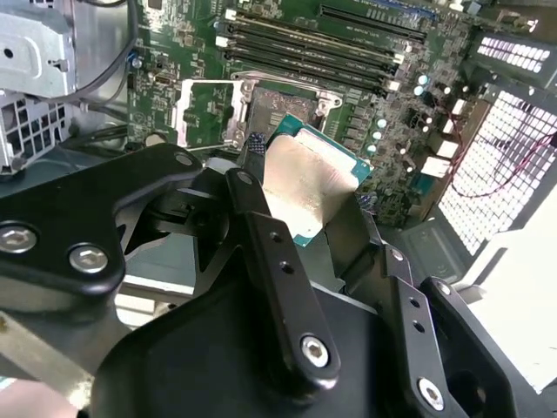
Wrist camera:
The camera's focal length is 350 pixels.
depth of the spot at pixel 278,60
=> 29.6 cm
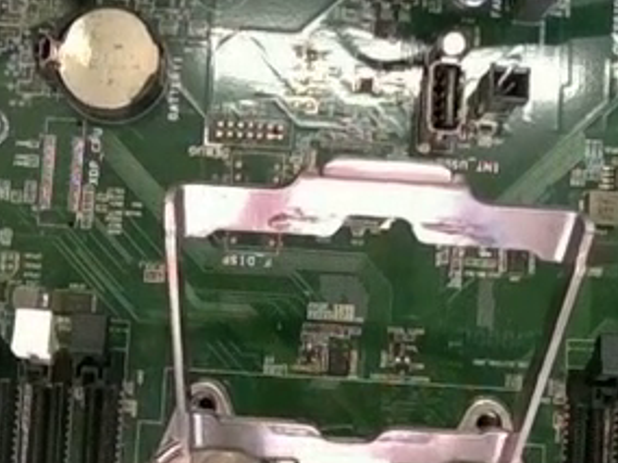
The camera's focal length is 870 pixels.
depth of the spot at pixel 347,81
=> 17.6 cm
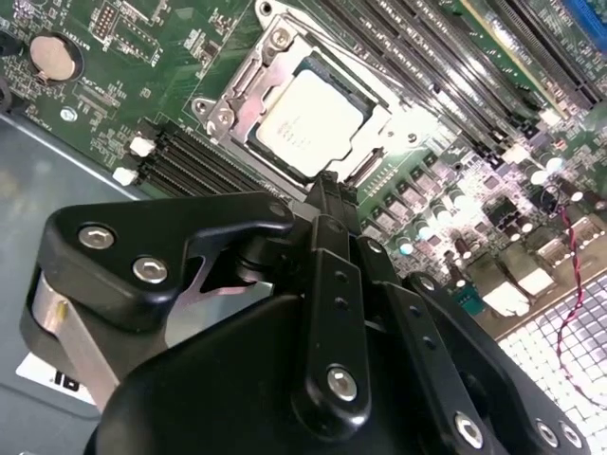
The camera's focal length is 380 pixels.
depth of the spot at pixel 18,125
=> 18.9 cm
